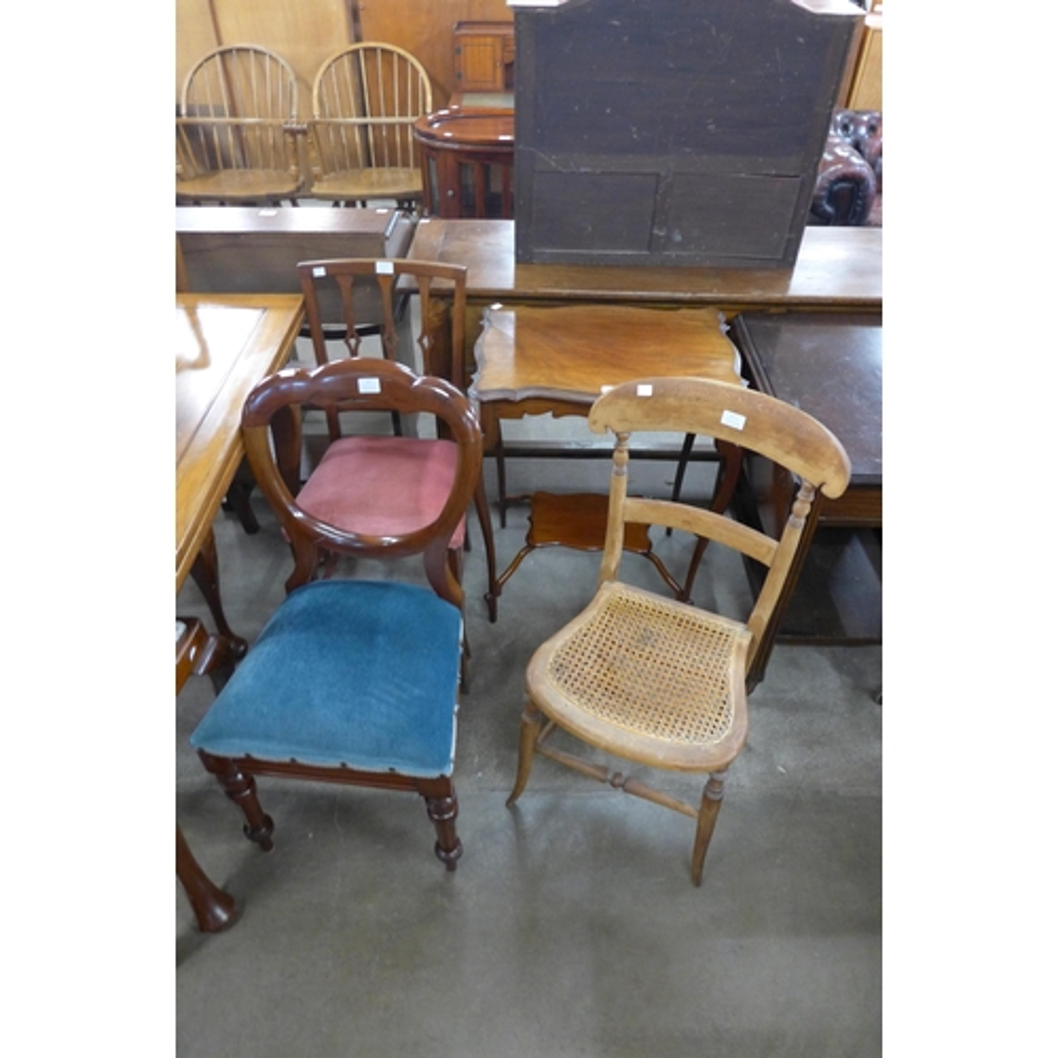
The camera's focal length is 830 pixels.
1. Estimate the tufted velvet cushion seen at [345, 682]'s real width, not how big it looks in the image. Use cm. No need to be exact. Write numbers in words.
Forty-three centimetres.
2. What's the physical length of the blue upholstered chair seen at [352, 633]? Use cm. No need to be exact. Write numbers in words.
Eighty centimetres.
